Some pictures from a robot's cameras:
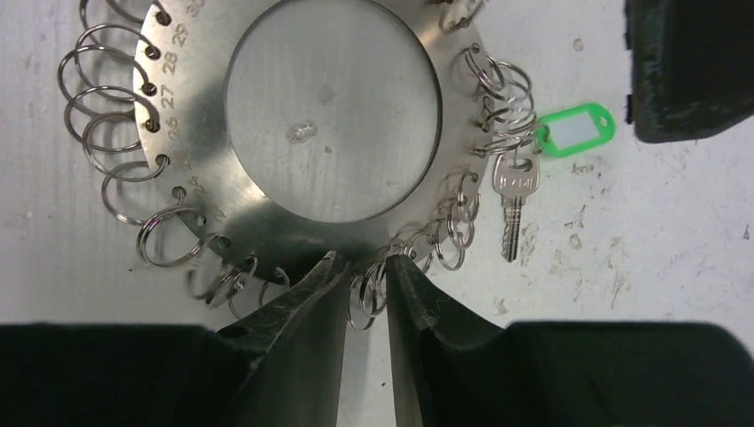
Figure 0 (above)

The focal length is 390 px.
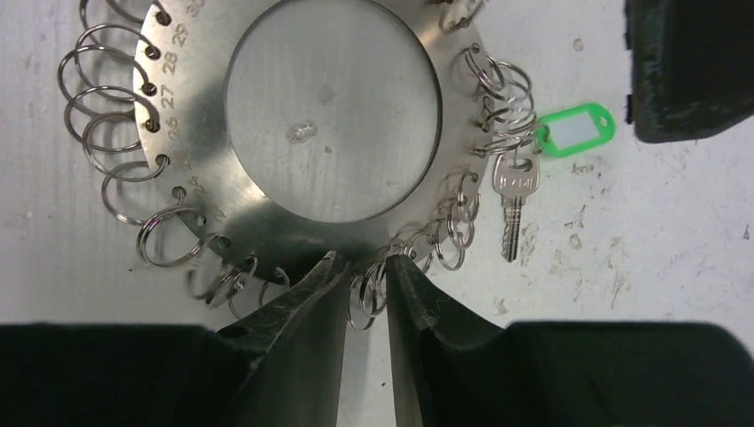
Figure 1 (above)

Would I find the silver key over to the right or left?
right

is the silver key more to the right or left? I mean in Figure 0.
right

